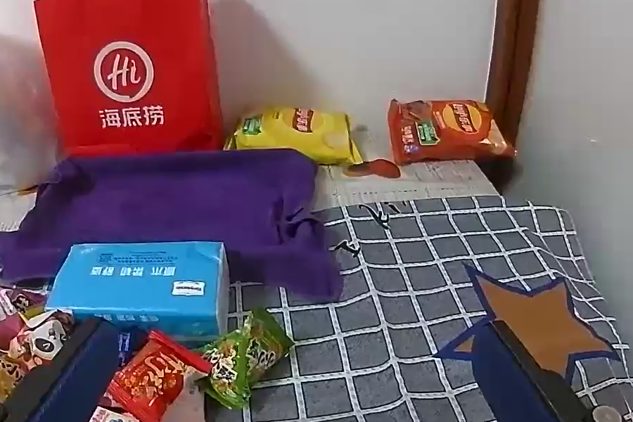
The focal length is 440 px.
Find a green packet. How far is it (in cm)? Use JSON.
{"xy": [253, 348], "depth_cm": 30.9}
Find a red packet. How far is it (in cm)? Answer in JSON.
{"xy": [152, 380], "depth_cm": 27.3}
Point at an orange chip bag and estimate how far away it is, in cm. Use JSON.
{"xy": [437, 129], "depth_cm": 62.2}
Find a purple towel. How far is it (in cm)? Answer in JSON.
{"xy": [242, 199], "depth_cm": 53.0}
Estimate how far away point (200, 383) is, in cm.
30.7
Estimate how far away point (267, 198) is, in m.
0.524
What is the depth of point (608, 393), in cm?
28.4
